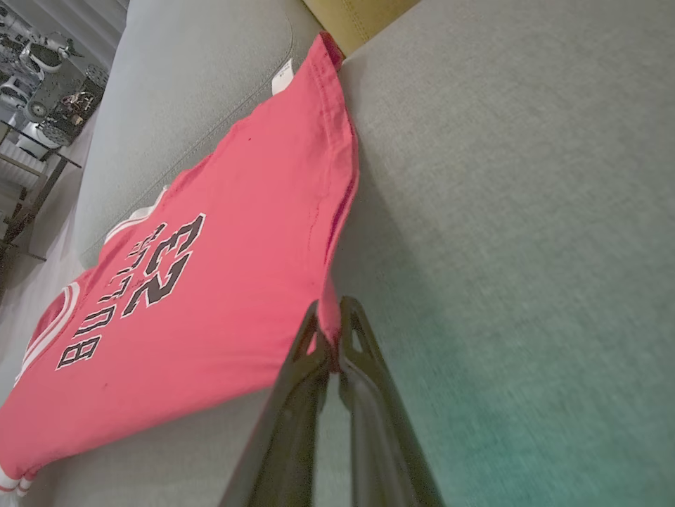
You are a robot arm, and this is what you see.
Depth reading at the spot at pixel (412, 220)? About 17.8 cm.
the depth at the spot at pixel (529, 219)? It's about 14.9 cm away.
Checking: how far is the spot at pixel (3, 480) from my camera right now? I'd estimate 21.6 cm.
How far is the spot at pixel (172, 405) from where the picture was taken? 17.9 cm, roughly.
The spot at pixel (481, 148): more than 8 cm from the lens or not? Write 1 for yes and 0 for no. 1
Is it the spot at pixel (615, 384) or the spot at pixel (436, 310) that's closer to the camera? Closer: the spot at pixel (615, 384)
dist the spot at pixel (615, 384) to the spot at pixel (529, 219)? Somewhere around 7.0 cm.
